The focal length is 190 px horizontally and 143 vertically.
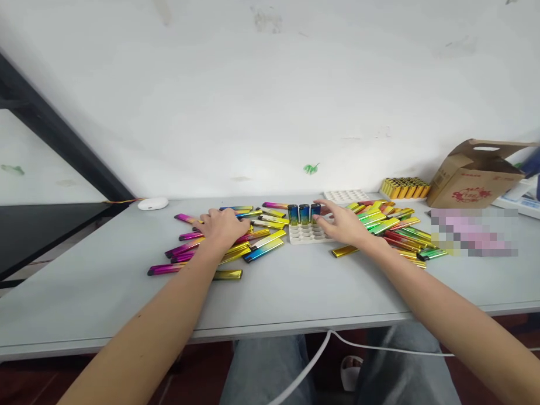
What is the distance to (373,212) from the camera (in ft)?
1.31

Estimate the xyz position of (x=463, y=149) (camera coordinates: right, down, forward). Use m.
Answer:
(0.449, -0.166, 0.351)

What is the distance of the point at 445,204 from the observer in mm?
397

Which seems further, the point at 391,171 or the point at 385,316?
the point at 391,171

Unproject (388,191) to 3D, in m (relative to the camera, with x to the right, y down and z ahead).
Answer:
(0.331, -0.042, 0.465)

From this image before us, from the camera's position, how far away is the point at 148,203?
1.812 feet

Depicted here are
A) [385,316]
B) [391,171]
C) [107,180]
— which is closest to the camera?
[385,316]

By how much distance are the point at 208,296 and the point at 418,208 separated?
1.703 feet

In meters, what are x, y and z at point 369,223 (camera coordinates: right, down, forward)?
(0.222, 0.061, 0.380)

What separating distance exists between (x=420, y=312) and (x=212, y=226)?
0.37 metres

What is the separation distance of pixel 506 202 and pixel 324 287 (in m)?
0.57

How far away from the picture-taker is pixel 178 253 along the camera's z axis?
38.8 cm

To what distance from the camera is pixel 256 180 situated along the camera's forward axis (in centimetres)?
54.5

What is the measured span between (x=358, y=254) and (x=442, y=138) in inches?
17.82

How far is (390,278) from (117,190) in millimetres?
706

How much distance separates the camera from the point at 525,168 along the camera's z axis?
1.300 feet

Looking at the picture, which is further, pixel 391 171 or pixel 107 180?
pixel 107 180

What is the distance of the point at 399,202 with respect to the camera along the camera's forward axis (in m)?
0.45

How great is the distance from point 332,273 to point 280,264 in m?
0.09

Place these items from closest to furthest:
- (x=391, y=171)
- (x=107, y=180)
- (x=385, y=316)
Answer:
(x=385, y=316) → (x=391, y=171) → (x=107, y=180)

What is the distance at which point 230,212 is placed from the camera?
40.6cm

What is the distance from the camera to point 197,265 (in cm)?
29.9
